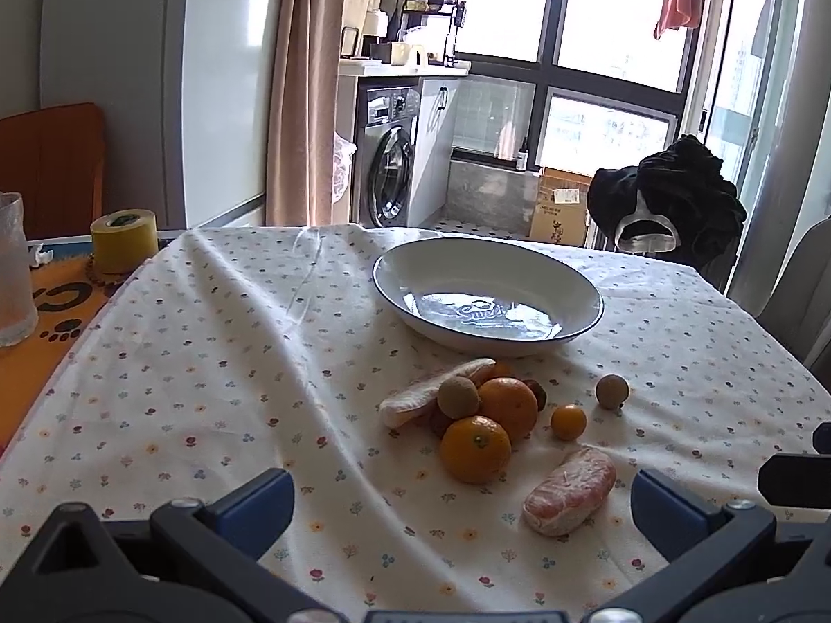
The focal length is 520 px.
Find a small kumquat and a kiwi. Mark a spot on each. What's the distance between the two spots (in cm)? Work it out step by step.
Small kumquat: at (568, 421), depth ~ 33.9 cm
Kiwi: at (457, 395), depth ~ 30.7 cm
Gap across the image ~ 7.7 cm
Depth gap = 33.9 - 30.7 = 3.2 cm
Straight-line distance = sqrt(gap across the image**2 + depth gap**2) = sqrt(7.7**2 + 3.2**2) = 8.3 cm
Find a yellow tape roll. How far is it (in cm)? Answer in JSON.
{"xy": [124, 239], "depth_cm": 45.5}
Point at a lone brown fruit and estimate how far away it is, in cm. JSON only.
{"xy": [612, 391], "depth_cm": 37.7}
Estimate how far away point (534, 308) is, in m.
0.50
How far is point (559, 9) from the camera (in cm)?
236.6
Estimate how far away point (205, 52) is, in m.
0.83
